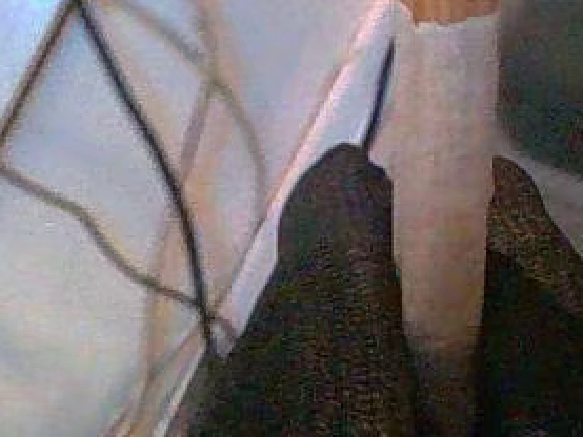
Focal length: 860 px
The scene depth at pixel (66, 389) is 538 mm.
From where the picture was taken, pixel (253, 11) is about 510 mm away.
The Euclidean distance from pixel (253, 11) to pixel (234, 85) measures 47 mm.
The distance from the camera to pixel (190, 40) is 504 mm.
